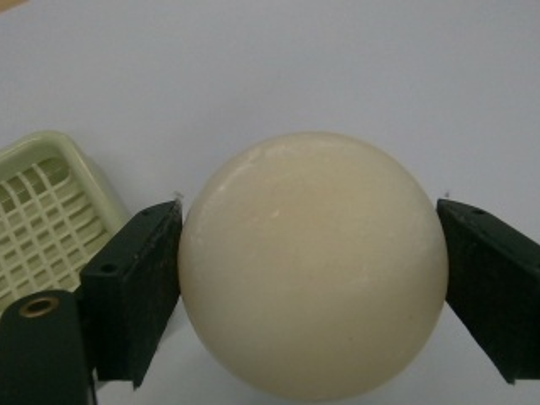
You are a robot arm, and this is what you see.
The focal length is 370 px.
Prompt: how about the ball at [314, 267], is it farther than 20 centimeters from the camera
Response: Nope

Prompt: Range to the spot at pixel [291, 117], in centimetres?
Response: Looks like 23.1 centimeters.

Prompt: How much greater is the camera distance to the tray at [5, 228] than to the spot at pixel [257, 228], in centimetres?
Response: Looks like 10.6 centimeters.

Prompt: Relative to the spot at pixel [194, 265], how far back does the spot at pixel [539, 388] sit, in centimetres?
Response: 7.3 centimeters more distance.

